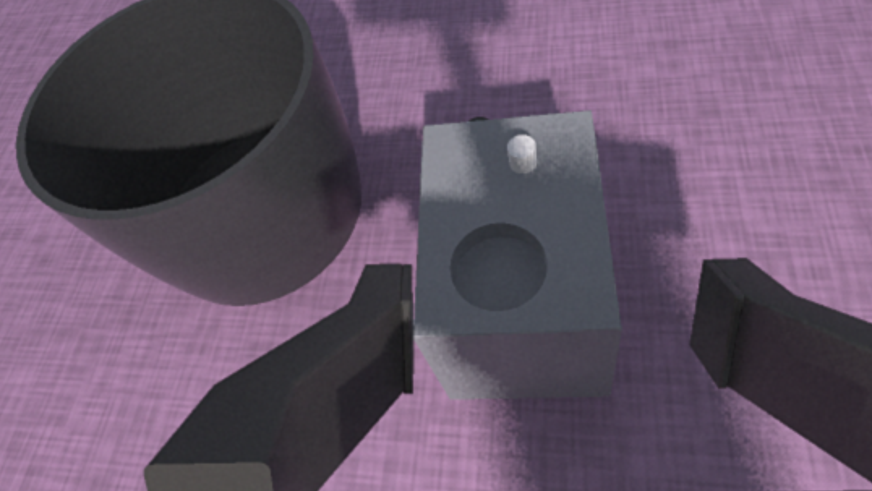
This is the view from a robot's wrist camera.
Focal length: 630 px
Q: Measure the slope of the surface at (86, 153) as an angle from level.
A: 88°
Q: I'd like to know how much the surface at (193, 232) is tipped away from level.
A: 89°
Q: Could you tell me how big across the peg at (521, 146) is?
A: 0.9 centimeters
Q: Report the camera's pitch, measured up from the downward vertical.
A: 30°
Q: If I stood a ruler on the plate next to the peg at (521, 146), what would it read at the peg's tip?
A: 0.9 centimeters
